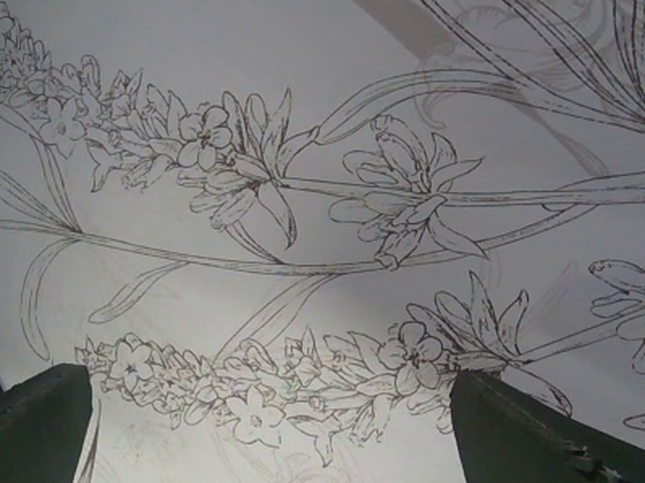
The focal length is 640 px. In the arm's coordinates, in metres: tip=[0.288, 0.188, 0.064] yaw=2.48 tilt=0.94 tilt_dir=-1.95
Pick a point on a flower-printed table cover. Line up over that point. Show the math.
Flower-printed table cover: pixel (280, 172)
Spot straight below the gripper: (328, 362)
Gap right in the image ≈ -0.016 m
Gap up in the image ≈ 0.063 m
Image right, in the arm's axes = (cos(yaw), sin(yaw)) = (cos(2.48), sin(2.48)) = (-0.789, 0.614)
Image up, in the arm's axes = (-sin(yaw), cos(yaw)) = (-0.614, -0.789)
Move = gap right × image right + gap up × image up = -0.016 × (-0.789, 0.614) + 0.063 × (-0.614, -0.789) = (-0.026, -0.060) m
Goal = tip + move = (0.288, 0.188) + (-0.026, -0.060) = (0.262, 0.128) m
Length of the move = √((-0.026)² + (-0.060)²) = 0.065 m
Lined up to begin with (within 0.02 m)? 0.065 ≥ 0.02, so no
